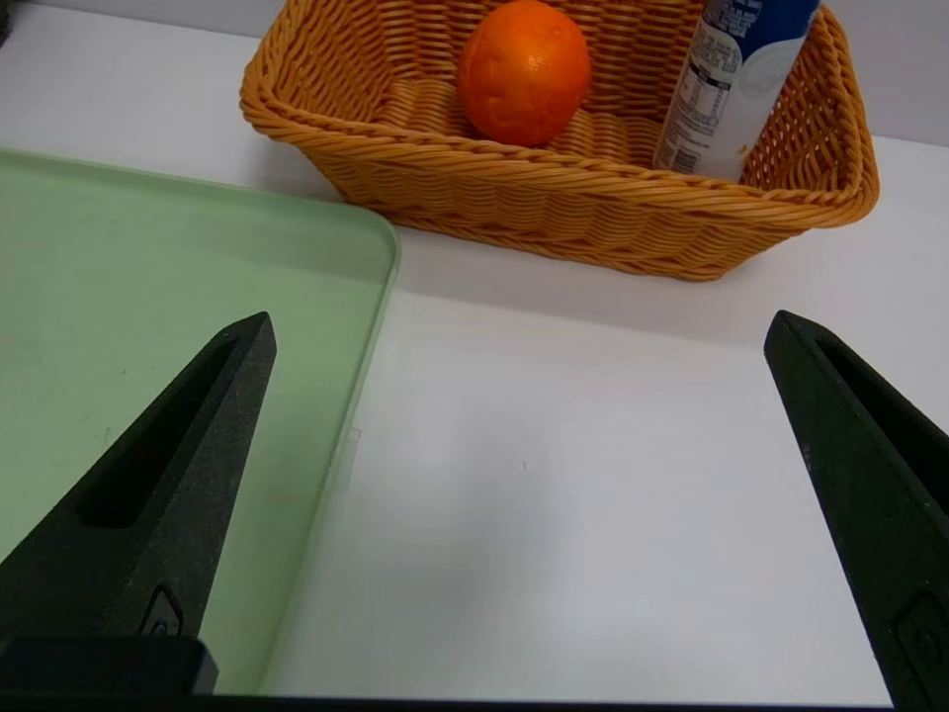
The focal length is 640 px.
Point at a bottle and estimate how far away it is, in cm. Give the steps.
Position in the image: (749, 33)
Opposite edges: (684, 65), (777, 98)
Apparent span = √((777 - 684)² + (98 - 65)²) = 99 px
Physical span ≈ 4.7 cm
Distance = focal length × physical span / apparent span = 640 × 4.7 / 99 = 30.4 cm
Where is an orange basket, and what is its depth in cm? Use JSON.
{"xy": [350, 95], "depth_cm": 38.1}
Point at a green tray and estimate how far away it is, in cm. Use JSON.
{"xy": [95, 263], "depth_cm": 33.9}
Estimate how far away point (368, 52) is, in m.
0.398
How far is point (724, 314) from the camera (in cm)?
34.6
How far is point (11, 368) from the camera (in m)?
0.303
